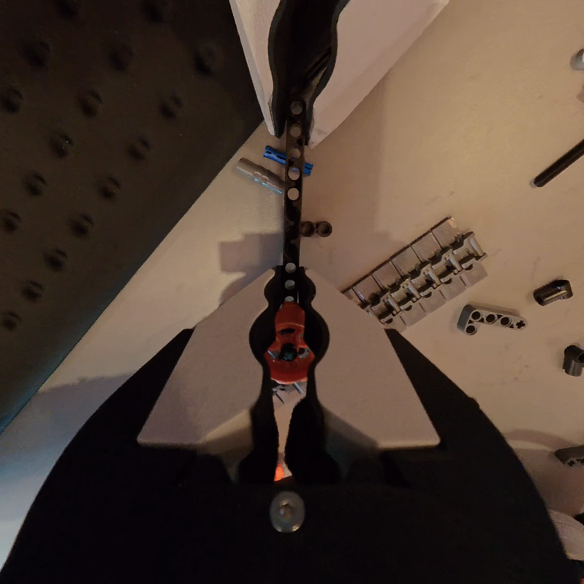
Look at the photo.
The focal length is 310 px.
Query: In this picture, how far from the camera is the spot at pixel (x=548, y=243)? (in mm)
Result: 159 millimetres
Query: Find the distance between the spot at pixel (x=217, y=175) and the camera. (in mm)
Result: 151 millimetres
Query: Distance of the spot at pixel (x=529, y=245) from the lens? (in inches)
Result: 6.3 inches
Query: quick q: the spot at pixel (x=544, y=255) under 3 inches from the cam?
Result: no
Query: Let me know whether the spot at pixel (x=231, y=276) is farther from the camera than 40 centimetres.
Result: no
